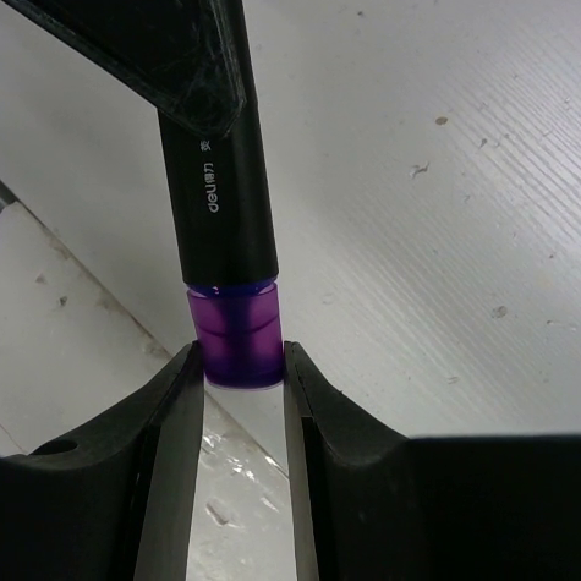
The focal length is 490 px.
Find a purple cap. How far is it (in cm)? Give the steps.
Pixel: (236, 318)
Edge pixels: (199, 340), (281, 331)
Size in pixels = √((281 − 199)² + (340 − 331)²) = 82 px
Real size ≈ 2.4 cm
Depth = focal length × real size ÷ size in pixels = 490 × 2.4 ÷ 82 = 14.3 cm
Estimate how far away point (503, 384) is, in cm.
27.2
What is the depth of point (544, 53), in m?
0.240
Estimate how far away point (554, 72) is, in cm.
24.1
